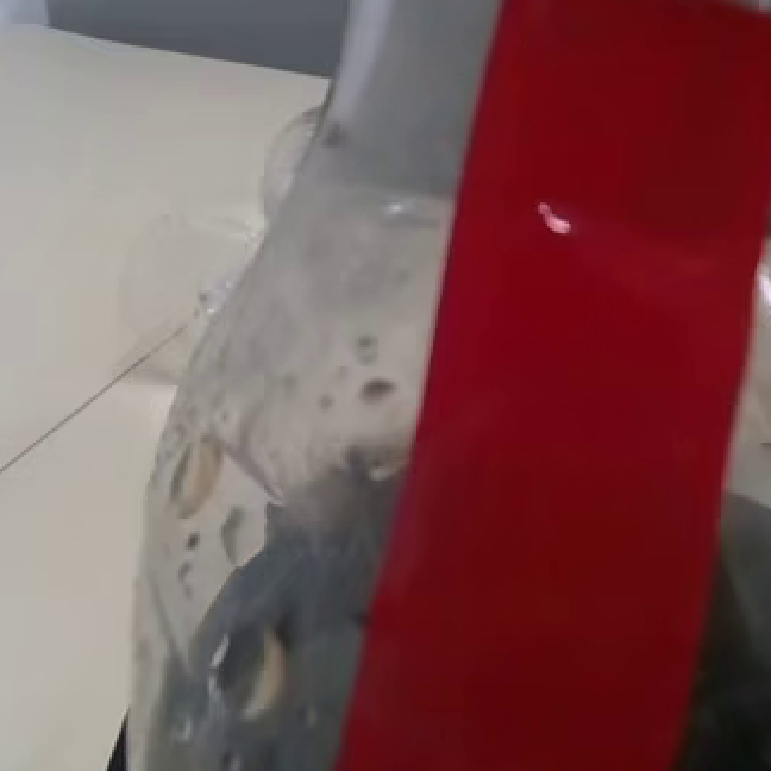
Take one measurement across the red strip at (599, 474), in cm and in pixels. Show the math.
Actual span ≈ 2.3 cm
Opposite edges: (417, 435), (719, 500)
Span in the image = √((719 - 417)² + (500 - 435)²) = 309 px
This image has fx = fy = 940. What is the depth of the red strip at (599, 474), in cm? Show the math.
Distance = focal length × actual span / span in the image = 940 × 2.3 / 309 = 7.0 cm
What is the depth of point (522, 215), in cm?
7.1
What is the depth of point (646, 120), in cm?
7.1
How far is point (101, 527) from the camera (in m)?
0.270
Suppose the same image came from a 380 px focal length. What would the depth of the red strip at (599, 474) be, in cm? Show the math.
Distance = focal length × actual span / span in the image = 380 × 2.3 / 309 = 2.8 cm
